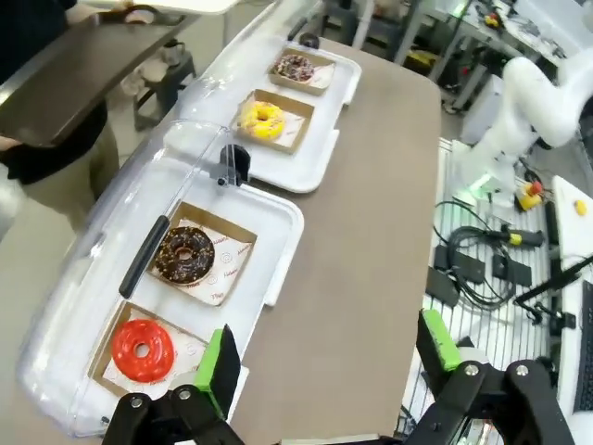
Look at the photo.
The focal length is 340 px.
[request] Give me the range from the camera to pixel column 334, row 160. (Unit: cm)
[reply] About 65.9 cm from the camera.
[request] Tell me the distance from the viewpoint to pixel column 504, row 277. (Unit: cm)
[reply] About 76.5 cm from the camera.
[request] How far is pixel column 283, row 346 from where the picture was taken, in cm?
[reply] 48.0 cm.
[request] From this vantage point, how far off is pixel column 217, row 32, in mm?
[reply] Around 2263 mm.
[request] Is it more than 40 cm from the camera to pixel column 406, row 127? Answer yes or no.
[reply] Yes.
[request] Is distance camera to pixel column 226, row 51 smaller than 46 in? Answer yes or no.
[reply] Yes.
